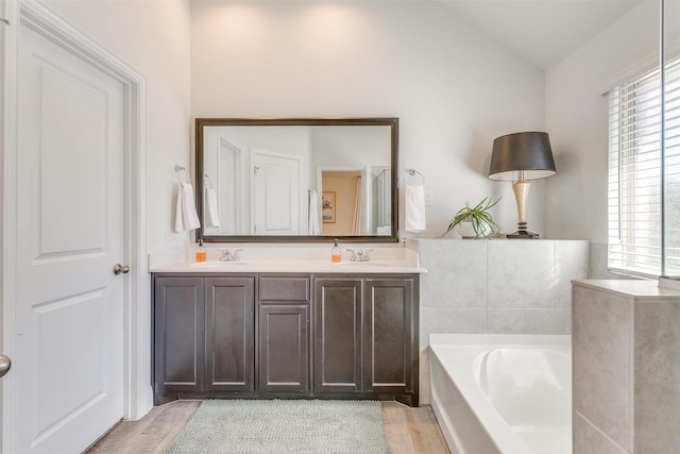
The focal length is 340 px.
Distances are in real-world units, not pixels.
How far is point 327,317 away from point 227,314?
63 centimetres

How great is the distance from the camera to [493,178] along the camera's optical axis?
2521 millimetres

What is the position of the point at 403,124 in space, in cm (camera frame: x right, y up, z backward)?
(48, 78, -262)

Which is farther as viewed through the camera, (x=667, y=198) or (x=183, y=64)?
(x=183, y=64)

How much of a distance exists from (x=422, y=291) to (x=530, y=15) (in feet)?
6.43

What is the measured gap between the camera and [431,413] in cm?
210

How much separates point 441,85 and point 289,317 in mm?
2028

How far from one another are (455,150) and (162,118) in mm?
2085

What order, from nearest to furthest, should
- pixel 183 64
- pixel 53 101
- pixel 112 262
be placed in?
1. pixel 53 101
2. pixel 112 262
3. pixel 183 64

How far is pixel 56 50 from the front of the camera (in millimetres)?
1562

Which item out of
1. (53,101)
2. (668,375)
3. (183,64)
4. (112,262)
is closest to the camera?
(668,375)

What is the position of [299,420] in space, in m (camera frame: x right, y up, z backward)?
(-0.24, -1.13, -2.00)

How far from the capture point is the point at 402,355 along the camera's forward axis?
2148 mm

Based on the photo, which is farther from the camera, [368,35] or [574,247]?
[368,35]

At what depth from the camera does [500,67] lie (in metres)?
2.62

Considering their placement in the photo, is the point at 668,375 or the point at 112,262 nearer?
the point at 668,375

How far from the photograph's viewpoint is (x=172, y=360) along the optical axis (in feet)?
7.12

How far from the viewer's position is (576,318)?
0.78 metres

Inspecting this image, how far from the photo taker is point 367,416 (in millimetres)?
2045

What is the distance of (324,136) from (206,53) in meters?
1.11

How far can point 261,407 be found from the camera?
2.13 metres

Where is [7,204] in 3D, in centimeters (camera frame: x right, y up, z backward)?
(-124, 8, -128)

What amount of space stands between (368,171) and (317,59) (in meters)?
0.95
